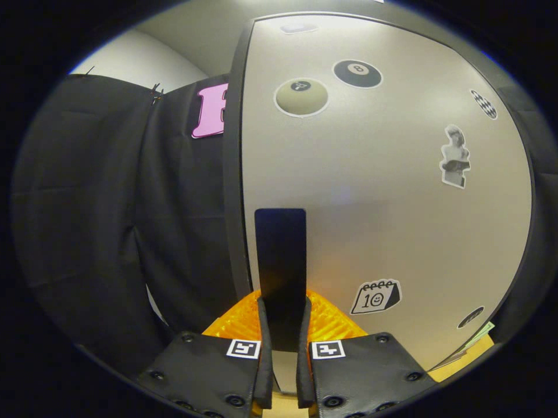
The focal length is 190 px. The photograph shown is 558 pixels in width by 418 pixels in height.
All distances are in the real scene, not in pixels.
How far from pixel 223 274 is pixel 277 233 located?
2.651ft

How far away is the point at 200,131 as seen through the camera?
0.81 metres

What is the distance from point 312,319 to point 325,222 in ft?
0.26

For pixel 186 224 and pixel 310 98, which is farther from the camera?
pixel 186 224

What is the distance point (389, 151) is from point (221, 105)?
97.4cm

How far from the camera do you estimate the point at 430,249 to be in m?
0.11

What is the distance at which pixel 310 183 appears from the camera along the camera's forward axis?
13.6 centimetres

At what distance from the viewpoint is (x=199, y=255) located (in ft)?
2.63

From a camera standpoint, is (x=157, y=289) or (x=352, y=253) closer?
(x=352, y=253)

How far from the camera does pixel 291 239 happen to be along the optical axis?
10.9 centimetres

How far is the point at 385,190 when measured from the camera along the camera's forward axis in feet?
0.40

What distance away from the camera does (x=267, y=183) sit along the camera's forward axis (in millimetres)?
145

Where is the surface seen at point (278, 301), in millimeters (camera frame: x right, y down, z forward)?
(-1, 70, 111)

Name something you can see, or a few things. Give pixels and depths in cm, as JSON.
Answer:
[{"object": "cabinet door", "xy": [389, 191], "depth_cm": 12.2}, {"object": "dark handle", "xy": [280, 260], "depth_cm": 11.0}]

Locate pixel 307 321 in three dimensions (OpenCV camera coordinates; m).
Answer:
(0.015, 0.071, 0.085)

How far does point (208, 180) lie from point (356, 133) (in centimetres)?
77.3

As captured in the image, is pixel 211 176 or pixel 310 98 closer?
pixel 310 98

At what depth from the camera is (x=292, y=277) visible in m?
0.11
